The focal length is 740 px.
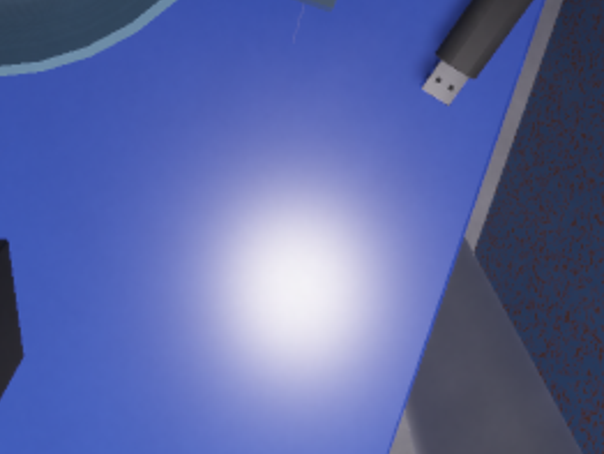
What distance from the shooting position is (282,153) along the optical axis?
0.906 feet

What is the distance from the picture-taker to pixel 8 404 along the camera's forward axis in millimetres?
321

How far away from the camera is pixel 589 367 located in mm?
799

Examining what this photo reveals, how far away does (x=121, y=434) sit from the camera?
0.33 metres

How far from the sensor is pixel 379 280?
0.30 metres

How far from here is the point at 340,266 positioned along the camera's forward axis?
29.7 centimetres

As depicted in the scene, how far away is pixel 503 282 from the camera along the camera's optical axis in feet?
3.47

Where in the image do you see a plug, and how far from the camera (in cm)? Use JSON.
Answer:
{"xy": [482, 26], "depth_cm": 24.9}

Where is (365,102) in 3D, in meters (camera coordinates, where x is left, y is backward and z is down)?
(-0.023, -0.269, -0.045)

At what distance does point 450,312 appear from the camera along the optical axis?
0.51 meters
